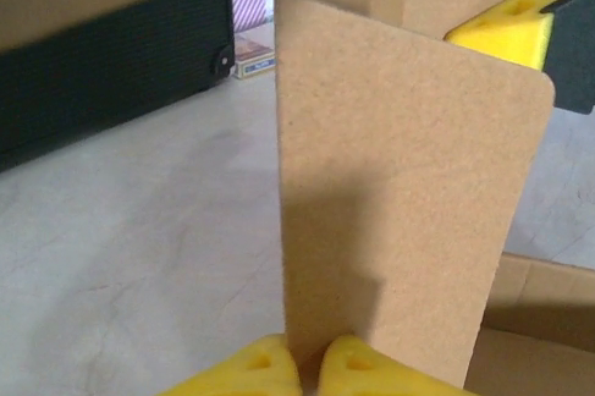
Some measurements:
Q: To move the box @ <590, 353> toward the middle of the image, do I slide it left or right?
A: left
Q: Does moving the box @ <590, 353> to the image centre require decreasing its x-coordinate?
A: yes
